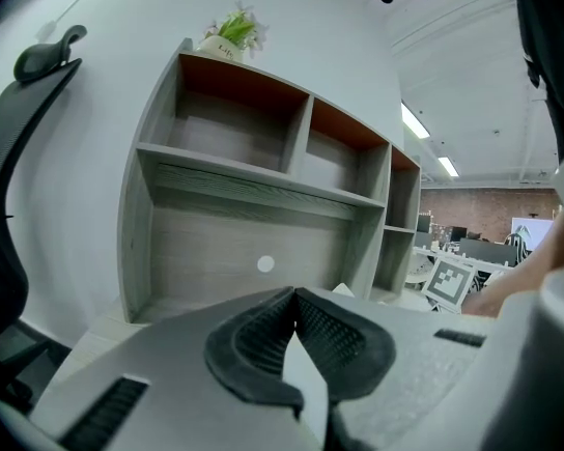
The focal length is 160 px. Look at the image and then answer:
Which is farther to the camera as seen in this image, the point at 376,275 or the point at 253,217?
the point at 376,275

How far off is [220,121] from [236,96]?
80mm

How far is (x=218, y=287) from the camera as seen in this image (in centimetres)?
40.9

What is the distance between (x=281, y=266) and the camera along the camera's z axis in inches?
18.46

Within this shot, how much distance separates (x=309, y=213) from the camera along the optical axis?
1.547 feet

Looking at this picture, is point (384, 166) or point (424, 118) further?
point (424, 118)

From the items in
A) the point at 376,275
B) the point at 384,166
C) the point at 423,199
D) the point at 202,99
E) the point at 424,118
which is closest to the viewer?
the point at 202,99

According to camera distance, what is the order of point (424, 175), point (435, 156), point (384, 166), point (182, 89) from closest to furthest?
point (182, 89), point (384, 166), point (435, 156), point (424, 175)

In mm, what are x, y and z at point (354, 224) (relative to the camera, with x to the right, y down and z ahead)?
(262, -1, 536)

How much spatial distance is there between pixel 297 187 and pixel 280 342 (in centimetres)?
31.7

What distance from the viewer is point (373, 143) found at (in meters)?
0.436

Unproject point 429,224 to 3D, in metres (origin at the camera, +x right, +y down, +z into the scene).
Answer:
(2.413, 0.027, 1.951)

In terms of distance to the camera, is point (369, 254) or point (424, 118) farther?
point (424, 118)

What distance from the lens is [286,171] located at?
0.357 metres

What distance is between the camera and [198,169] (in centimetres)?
32.7

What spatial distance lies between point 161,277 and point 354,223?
0.623 meters

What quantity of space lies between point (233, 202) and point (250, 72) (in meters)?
0.306

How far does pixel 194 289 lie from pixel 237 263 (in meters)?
0.140

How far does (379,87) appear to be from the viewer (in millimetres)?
548

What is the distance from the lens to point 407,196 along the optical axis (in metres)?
0.552

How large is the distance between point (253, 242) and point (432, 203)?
5.927 m

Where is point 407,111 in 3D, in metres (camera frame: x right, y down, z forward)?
(1.763, -1.597, 1.471)

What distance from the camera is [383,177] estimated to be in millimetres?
429
